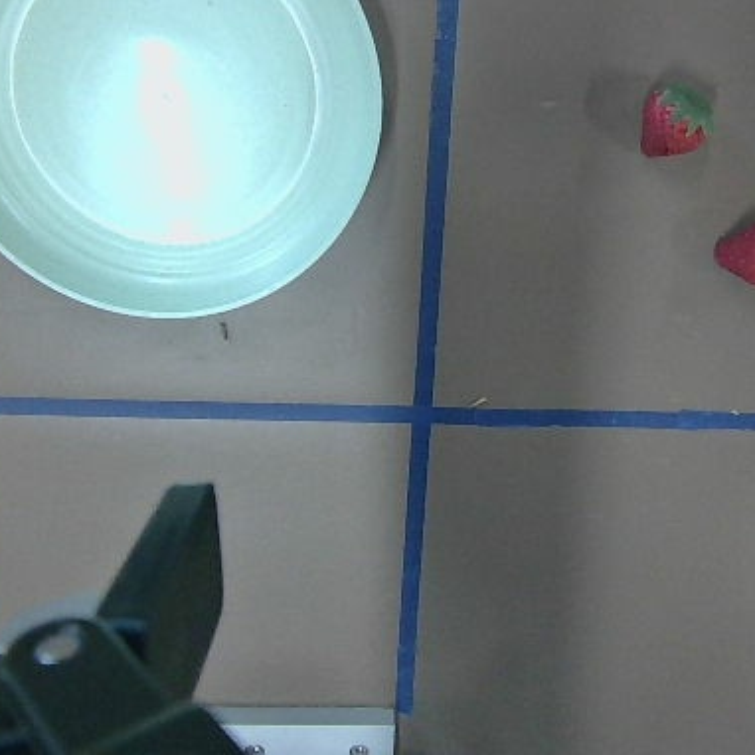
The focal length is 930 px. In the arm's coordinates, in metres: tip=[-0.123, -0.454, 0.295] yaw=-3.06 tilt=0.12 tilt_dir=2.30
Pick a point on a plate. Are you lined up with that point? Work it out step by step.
Plate: at (151, 83)
Spot straight below the gripper: (422, 177)
Error right in the picture ≈ -0.121 m
Error up in the picture ≈ 0.047 m
Picture right, in the arm's axes = (cos(yaw), sin(yaw)) = (cos(-3.06), sin(-3.06)) = (-0.997, -0.082)
Picture up, in the arm's axes = (-sin(yaw), cos(yaw)) = (0.082, -0.997)
Move = error right × picture right + error up × picture up = -0.121 × (-0.997, -0.082) + 0.047 × (0.082, -0.997) = (0.124, -0.037) m
Target = tip + move = (-0.123, -0.454) + (0.124, -0.037) = (0.001, -0.491) m
Distance to move = √(0.124² + (-0.037)²) = 0.129 m
Lined up (within 0.02 m)? 0.129 ≥ 0.02, so no
